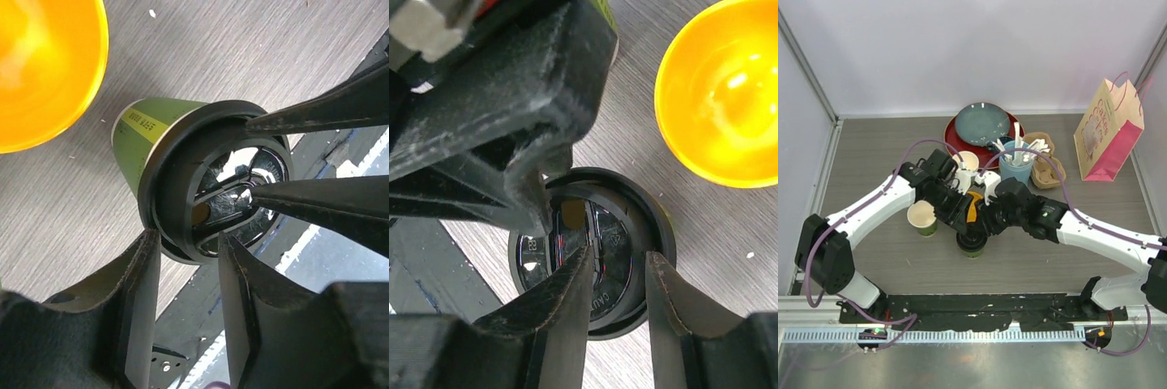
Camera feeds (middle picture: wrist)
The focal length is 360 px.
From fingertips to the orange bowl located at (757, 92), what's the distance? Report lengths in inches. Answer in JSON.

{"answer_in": 6}

